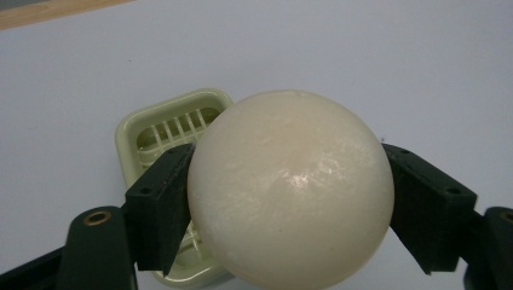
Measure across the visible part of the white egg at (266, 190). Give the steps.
True size: about 6.1 cm
Edges: (189, 193), (392, 186)
Apparent size = sqrt((392 - 189)^2 + (193 - 186)^2) = 203 px
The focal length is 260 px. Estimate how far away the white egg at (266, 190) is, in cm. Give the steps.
Depth = focal length * true size / apparent size = 260 * 6.1 / 203 = 7.8 cm
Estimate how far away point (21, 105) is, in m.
0.226
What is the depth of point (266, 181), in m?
0.073
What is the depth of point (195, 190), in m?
0.079
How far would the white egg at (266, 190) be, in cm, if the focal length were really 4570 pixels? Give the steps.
Depth = focal length * true size / apparent size = 4570 * 6.1 / 203 = 137.3 cm
